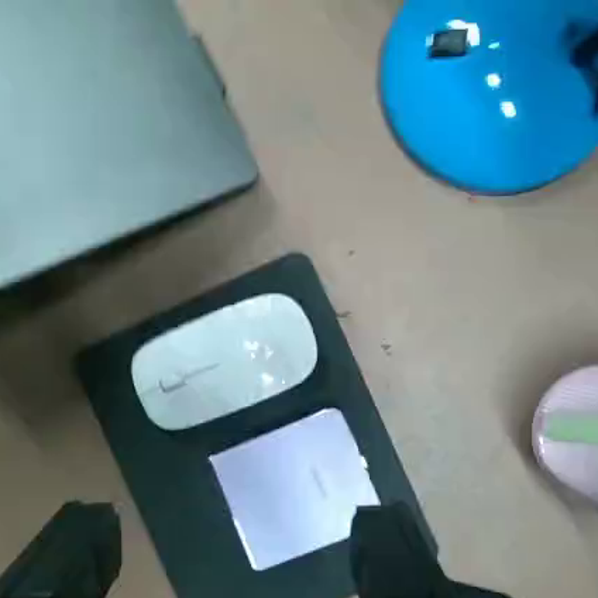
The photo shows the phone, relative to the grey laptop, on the right.
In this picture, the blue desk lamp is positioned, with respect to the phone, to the right.
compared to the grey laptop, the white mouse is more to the right in this shot.
